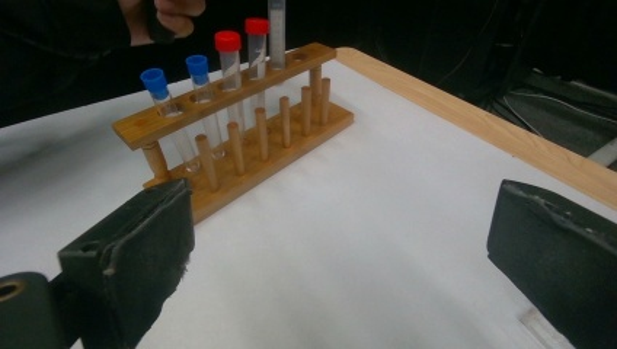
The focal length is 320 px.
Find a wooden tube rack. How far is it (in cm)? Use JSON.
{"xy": [285, 134], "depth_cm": 32.7}
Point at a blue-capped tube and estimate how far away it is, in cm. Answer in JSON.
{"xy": [153, 76], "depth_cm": 23.5}
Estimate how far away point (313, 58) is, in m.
0.340
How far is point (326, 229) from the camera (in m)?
0.279
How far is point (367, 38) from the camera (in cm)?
149.0
